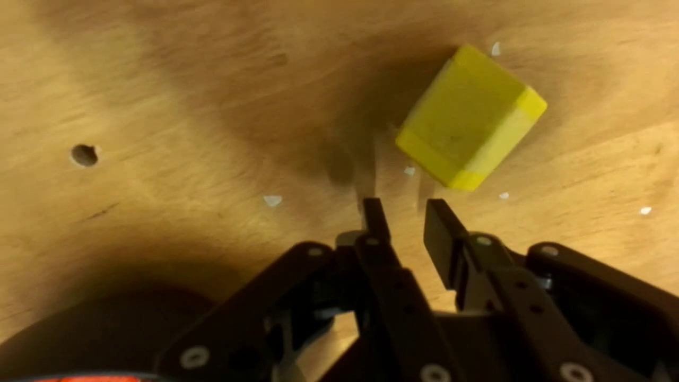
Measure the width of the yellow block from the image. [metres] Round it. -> 0.04
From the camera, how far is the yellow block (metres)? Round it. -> 0.13
